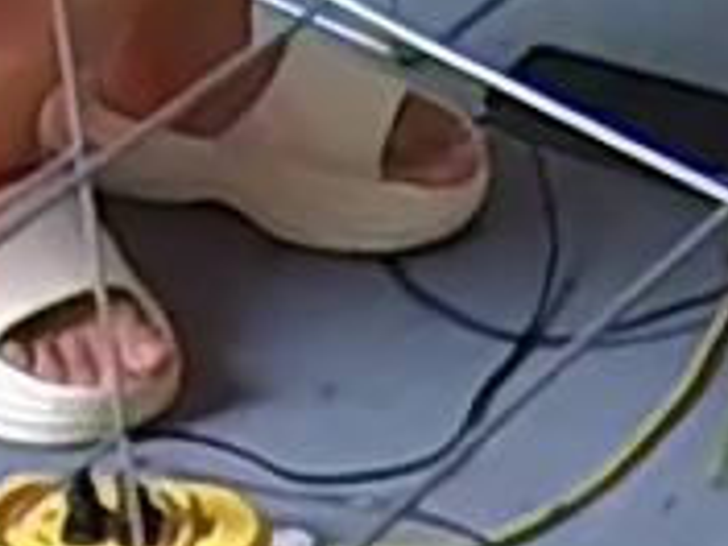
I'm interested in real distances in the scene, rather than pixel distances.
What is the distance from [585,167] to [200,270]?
21.1 centimetres

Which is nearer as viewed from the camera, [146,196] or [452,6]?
[146,196]

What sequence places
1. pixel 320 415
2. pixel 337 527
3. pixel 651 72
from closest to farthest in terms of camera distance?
pixel 337 527 < pixel 320 415 < pixel 651 72

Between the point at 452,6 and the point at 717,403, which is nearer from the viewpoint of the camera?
the point at 717,403

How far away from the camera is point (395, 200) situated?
1.222m

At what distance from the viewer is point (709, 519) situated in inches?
43.08

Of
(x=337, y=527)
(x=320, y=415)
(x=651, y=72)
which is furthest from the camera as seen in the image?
(x=651, y=72)

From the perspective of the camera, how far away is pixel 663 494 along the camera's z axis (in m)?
1.099

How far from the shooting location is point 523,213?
48.54 inches

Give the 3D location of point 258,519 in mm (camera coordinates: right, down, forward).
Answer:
(-47, 112, 1063)

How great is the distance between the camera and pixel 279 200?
48.57 inches

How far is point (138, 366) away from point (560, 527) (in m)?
0.222

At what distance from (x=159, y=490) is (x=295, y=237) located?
0.745ft

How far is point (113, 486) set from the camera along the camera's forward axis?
3.468 ft

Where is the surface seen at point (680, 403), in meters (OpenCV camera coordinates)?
(0.154, 0.064, 1.124)

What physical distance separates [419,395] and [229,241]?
145mm

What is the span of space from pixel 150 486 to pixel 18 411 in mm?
109

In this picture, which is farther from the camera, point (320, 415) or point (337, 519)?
point (320, 415)

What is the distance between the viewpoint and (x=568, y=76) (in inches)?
52.54

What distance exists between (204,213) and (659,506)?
31.0 cm

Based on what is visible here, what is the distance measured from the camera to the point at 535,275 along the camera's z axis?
1220mm

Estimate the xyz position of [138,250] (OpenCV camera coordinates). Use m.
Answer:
(-0.115, -0.012, 1.213)

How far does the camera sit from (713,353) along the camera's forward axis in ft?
3.739
